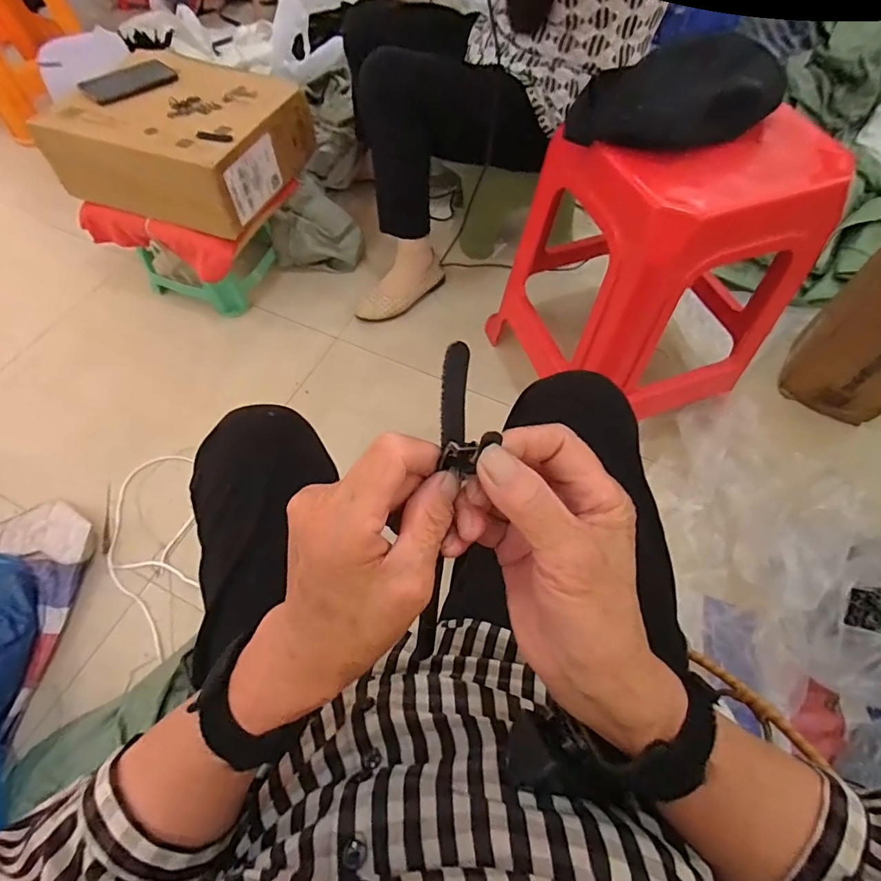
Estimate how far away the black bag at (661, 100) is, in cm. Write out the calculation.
Endpoints: (564, 122), (787, 77)
Real size ≈ 28.9 cm
Apparent size = √((787 - 564)² + (122 - 77)²) = 227 px
Focal length ≈ 490 px
Distance from the camera = focal length · real size / apparent size = 490 · 28.9 / 227 = 62.4 cm
